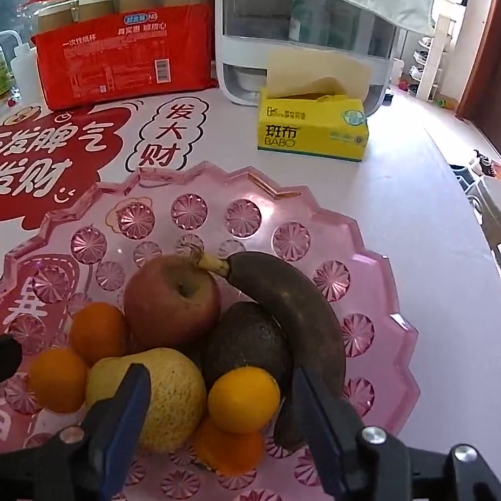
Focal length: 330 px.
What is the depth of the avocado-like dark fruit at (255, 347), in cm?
19.6
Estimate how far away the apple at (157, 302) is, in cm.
21.3
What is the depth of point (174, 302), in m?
0.196
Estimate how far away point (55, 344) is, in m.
0.210
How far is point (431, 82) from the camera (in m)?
2.015
